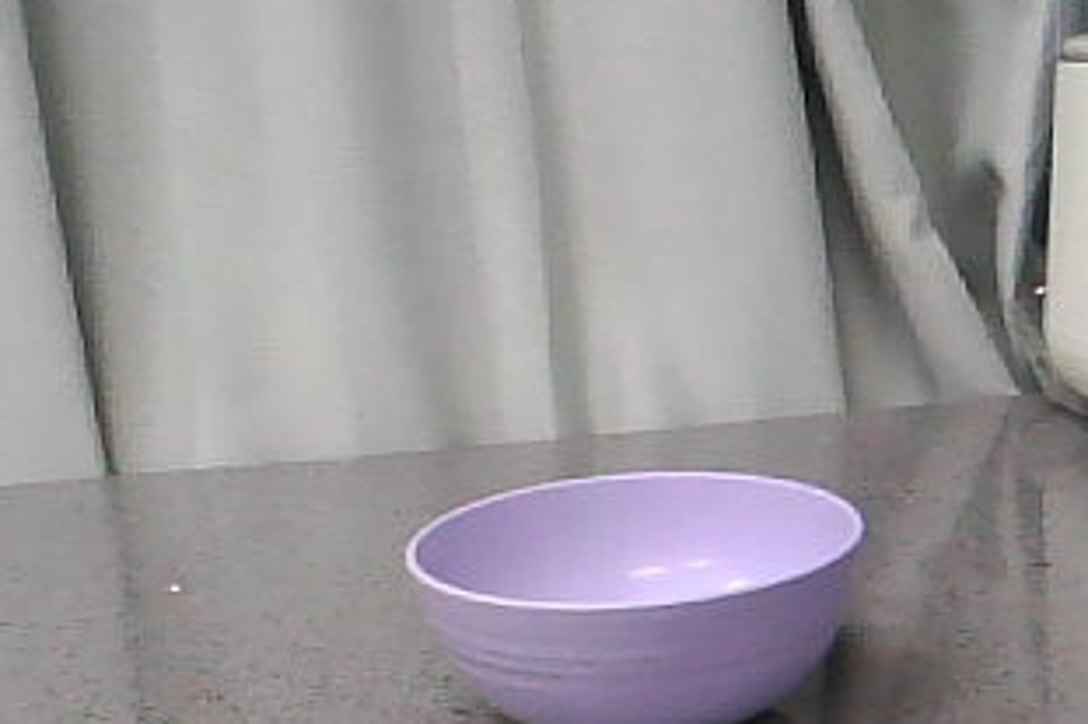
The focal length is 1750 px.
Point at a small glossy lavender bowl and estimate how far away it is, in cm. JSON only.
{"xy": [627, 610], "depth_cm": 45.5}
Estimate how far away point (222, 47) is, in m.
0.86
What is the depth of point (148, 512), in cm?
83.0
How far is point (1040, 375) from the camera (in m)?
0.88
